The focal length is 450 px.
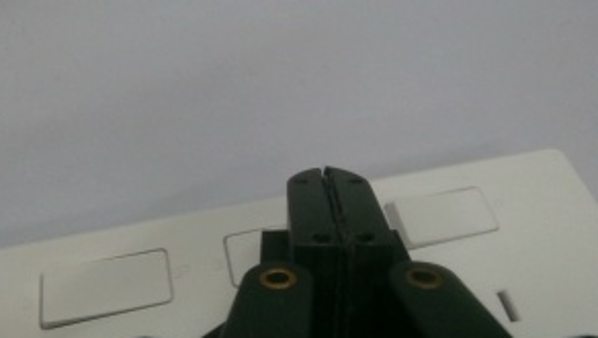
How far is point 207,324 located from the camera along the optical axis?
0.100 metres

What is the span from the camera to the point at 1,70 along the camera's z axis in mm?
165

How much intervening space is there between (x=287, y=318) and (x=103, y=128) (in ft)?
0.401

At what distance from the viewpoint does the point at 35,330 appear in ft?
0.313

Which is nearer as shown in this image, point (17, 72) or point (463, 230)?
point (463, 230)

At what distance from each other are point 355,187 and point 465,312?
3.9cm

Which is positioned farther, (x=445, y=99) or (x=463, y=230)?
(x=445, y=99)

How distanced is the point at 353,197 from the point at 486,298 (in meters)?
0.048

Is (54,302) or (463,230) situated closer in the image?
(54,302)

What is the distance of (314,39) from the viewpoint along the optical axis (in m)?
0.192

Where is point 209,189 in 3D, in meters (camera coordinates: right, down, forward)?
(-0.030, 0.007, 0.148)

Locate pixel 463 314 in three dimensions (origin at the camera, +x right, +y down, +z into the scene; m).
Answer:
(0.024, 0.021, 0.064)

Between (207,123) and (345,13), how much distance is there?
0.086 m

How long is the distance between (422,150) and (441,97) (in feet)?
0.095

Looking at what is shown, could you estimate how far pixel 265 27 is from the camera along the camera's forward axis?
193 mm

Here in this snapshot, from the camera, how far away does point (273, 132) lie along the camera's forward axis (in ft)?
0.537

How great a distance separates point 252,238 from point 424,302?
0.055 metres

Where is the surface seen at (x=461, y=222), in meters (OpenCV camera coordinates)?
(0.044, 0.014, 0.122)

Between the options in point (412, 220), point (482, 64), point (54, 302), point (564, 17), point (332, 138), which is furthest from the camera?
point (564, 17)

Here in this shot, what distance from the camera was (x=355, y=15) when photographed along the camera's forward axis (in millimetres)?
203

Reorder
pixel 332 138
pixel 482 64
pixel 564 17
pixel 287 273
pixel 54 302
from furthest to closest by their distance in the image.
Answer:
pixel 564 17 > pixel 482 64 > pixel 332 138 > pixel 54 302 > pixel 287 273

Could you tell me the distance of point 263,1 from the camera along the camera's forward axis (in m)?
0.202

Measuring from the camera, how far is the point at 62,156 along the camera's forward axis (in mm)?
148
